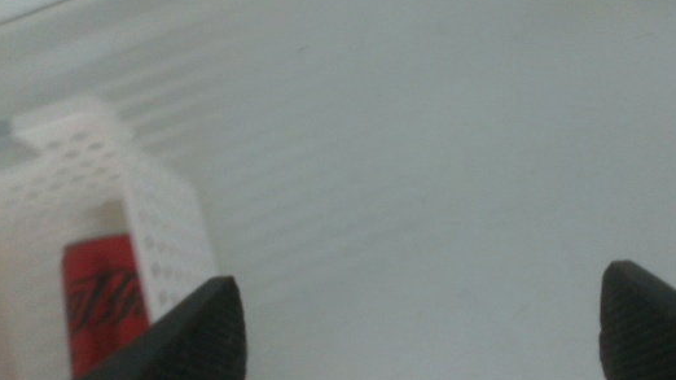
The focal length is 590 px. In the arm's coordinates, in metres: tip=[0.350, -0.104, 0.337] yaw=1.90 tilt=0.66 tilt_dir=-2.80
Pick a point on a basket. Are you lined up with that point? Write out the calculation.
Basket: pixel (137, 209)
Spot straight below the gripper: (428, 332)
Offset right in the image ≈ -0.154 m
Offset up in the image ≈ 0.066 m
Image right, in the arm's axes = (cos(yaw), sin(yaw)) = (cos(1.90), sin(1.90)) = (-0.323, 0.946)
Image up, in the arm's axes = (-sin(yaw), cos(yaw)) = (-0.946, -0.323)
Move = offset right × image right + offset up × image up = -0.154 × (-0.323, 0.946) + 0.066 × (-0.946, -0.323) = (-0.013, -0.167) m
Goal = tip + move = (0.350, -0.104) + (-0.013, -0.167) = (0.337, -0.271) m
Length of the move = √((-0.013)² + (-0.167)²) = 0.168 m
Lined up (within 0.02 m)? 0.168 ≥ 0.02, so no
